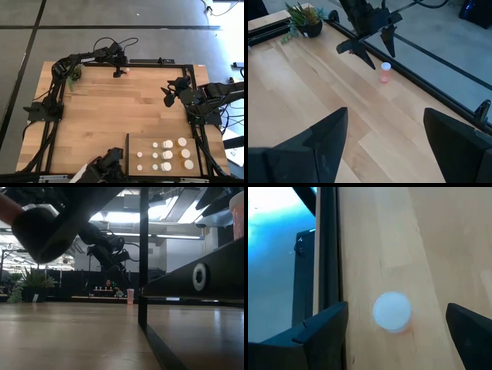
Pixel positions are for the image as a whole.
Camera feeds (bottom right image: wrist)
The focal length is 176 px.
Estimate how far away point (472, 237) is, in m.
0.193
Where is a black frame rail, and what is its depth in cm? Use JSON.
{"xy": [327, 262], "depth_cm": 19.4}
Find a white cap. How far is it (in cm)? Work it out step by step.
Location: (393, 311)
Edge pixels: (390, 332), (393, 291)
Size in the image = √((393 - 390)² + (332 - 291)²) = 41 px
Physical size ≈ 2.7 cm
Distance = focal length × physical size / size in the image = 176 × 2.7 / 41 = 11.6 cm
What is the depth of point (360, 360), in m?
0.166
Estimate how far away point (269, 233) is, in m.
1.451
